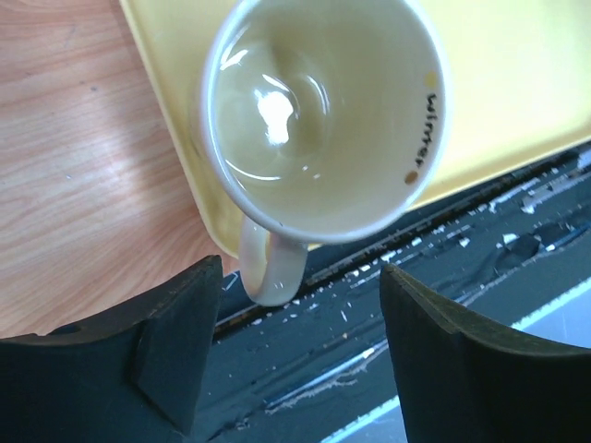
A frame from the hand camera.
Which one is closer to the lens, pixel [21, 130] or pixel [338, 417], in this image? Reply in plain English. Pixel [21, 130], by the look of it.
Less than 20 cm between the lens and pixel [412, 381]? Yes
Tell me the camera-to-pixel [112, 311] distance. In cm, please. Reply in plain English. Looks like 8.9 cm.
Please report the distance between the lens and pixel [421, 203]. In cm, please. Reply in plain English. It's roughly 23.5 cm from the lens.
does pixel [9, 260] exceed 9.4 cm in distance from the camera Yes
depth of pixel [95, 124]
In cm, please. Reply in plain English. Estimated at 17.0 cm.
